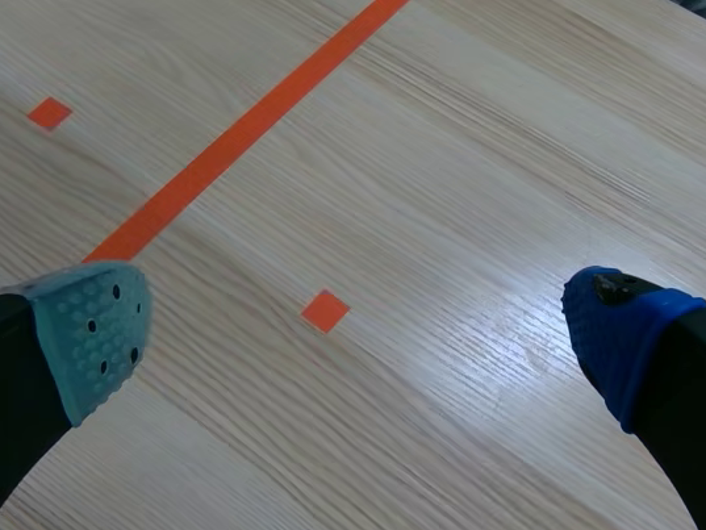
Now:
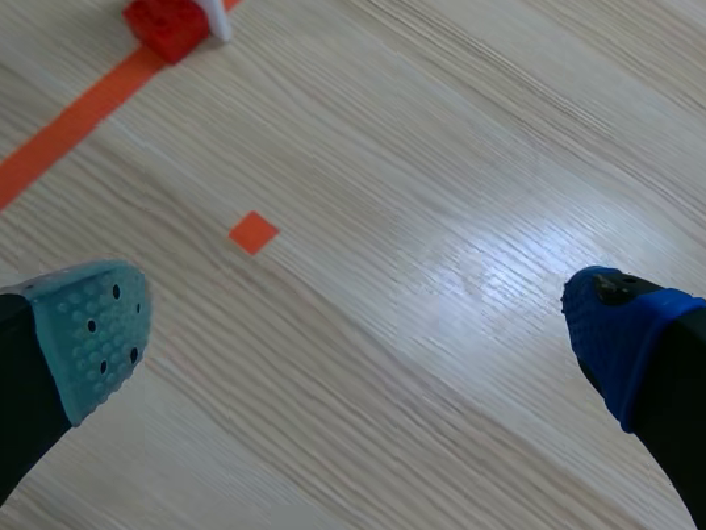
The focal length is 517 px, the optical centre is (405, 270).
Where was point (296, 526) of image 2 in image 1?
out of view
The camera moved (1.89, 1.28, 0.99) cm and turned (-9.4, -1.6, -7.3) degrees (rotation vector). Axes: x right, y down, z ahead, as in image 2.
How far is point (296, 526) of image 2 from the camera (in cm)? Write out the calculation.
In image 1: out of view, so can't triangulate
Estimated depth ≈ 24.1 cm
